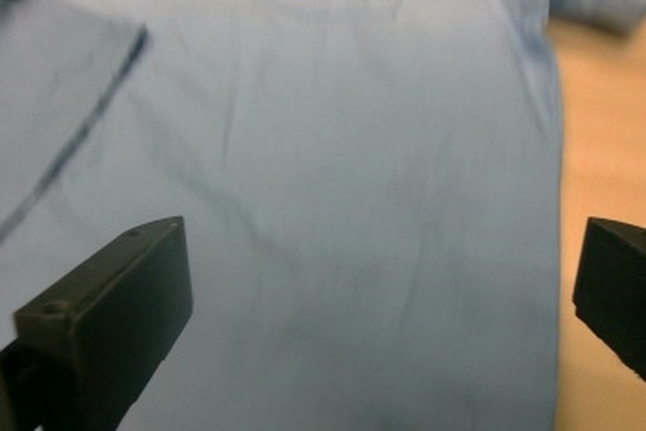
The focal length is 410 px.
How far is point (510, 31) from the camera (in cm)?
21.8
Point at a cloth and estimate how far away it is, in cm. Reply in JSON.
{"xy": [341, 137], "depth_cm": 18.1}
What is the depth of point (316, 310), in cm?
13.9
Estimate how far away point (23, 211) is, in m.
0.167
